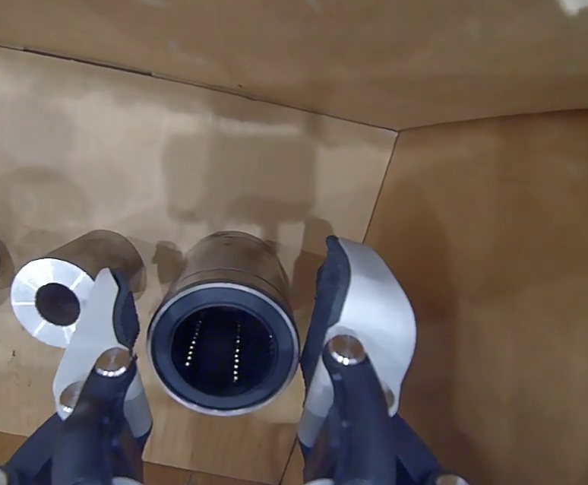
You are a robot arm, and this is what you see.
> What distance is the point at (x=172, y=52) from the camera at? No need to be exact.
4 in.
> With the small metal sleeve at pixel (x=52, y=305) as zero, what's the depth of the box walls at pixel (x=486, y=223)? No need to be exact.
-1 in.
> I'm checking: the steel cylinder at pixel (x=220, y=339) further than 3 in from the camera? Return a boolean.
True
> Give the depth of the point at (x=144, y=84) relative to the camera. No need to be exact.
6 in.
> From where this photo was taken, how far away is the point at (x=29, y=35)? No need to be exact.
5 in.
